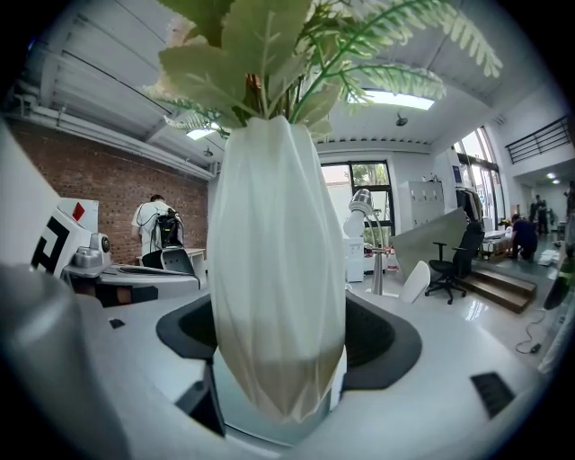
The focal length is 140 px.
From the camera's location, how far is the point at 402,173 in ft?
7.647

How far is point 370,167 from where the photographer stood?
2.738 m

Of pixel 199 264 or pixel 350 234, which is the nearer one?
pixel 350 234

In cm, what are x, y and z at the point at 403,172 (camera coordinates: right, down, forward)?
(260.2, -117.0, 231.7)

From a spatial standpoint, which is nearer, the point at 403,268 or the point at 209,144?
the point at 403,268

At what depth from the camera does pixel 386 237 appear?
8.968ft

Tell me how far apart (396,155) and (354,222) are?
348.7cm

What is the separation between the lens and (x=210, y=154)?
7.014 ft

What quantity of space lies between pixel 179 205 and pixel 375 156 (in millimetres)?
4510

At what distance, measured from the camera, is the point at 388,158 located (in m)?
2.482

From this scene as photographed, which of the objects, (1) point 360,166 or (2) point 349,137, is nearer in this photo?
(2) point 349,137

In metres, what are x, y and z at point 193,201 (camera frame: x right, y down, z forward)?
(-2.256, -0.597, 2.933)

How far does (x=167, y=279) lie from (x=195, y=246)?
351.9 cm

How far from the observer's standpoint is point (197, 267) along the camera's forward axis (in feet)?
8.008

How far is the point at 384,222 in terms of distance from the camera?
8.928ft

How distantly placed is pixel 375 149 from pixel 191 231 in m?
4.576

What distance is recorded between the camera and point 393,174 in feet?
8.041
